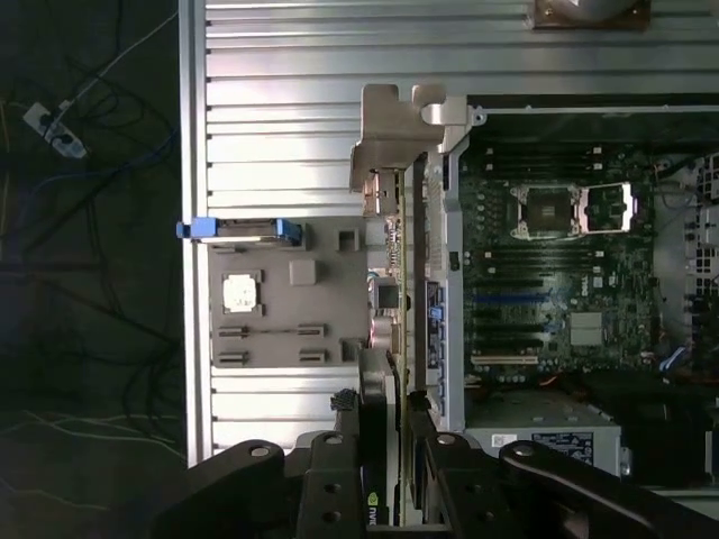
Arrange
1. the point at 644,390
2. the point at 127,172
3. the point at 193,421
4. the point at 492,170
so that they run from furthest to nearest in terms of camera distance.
1. the point at 127,172
2. the point at 193,421
3. the point at 492,170
4. the point at 644,390

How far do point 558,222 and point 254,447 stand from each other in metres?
0.58

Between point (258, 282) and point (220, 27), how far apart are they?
0.37m

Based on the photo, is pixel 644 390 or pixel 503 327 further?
pixel 503 327

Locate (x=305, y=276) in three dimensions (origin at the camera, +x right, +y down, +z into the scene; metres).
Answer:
(-0.057, 0.002, 0.474)

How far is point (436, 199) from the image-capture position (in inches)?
19.59

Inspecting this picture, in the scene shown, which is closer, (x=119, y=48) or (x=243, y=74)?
(x=243, y=74)

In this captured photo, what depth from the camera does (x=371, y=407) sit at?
0.14m

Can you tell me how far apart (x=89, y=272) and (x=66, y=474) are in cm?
70.6

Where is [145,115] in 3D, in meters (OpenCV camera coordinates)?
(-0.701, -0.528, 1.445)

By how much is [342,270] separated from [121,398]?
123.1cm

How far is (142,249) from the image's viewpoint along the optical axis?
1.44 metres

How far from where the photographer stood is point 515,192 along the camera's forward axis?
0.59m

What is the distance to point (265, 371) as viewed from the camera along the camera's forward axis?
0.63 meters

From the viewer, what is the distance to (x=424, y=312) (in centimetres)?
60.3

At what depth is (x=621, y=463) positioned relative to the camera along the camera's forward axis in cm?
45.5

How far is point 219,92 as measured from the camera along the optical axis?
62.2 centimetres

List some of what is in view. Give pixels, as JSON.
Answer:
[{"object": "gpu", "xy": [393, 258]}, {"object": "gray parts holder", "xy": [293, 292]}]
